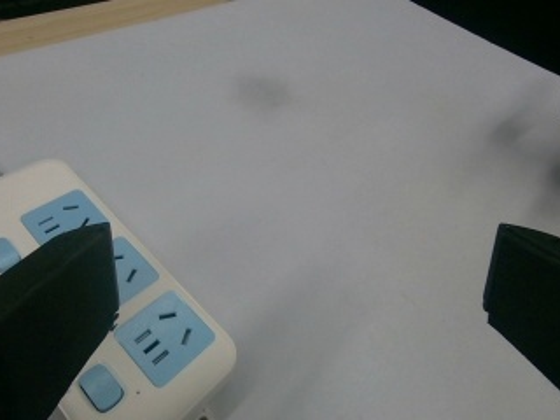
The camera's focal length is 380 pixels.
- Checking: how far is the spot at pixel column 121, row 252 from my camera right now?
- 194 mm
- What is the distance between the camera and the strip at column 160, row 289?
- 187 mm
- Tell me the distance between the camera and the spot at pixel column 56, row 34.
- 382 mm
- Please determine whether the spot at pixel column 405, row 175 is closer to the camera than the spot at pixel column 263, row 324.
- no
